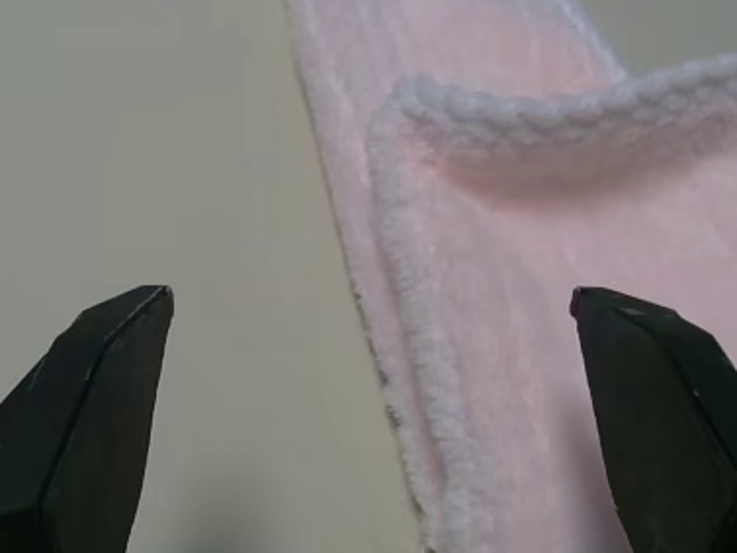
**the camera and pixel (36, 282) less than 30 cm apart? True or false?**
True.

**For this image, determine the depth of pixel (26, 155). Use a full sentence.**
From the lens, pixel (26, 155) is about 20.1 cm away.

**What is the distance between the camera and pixel (691, 550)? Use a full sentence.**
In this image, the depth of pixel (691, 550) is roughly 8.9 cm.

**Say the depth of pixel (458, 61). Use a full sentence.**
Measured from the camera, pixel (458, 61) is 26.0 cm away.

**How much distance separates the camera from pixel (57, 49)? Use a full sentence.**
Pixel (57, 49) appears at a camera distance of 23.1 cm.

